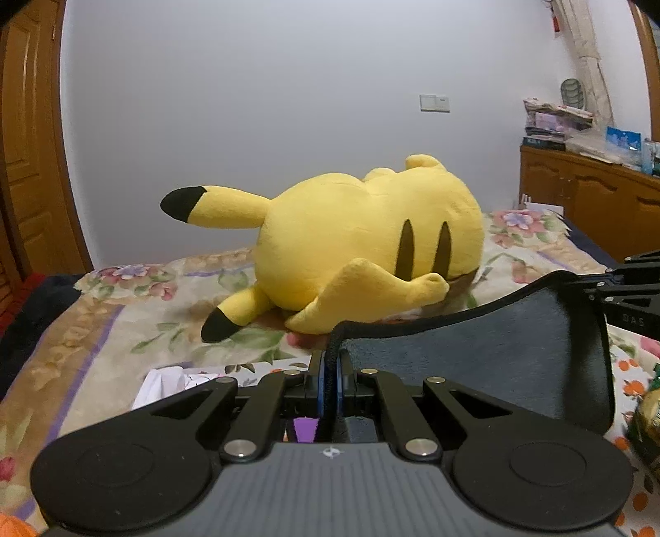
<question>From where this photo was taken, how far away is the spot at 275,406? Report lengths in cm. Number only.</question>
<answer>7.8</answer>
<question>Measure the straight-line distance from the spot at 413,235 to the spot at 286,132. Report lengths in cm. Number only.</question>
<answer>114.8</answer>
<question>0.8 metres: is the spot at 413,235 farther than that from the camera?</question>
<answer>no</answer>
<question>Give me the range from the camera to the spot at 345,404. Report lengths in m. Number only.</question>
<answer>0.098</answer>
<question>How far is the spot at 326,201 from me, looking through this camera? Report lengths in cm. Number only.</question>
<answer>43.7</answer>
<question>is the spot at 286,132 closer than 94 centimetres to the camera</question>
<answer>no</answer>
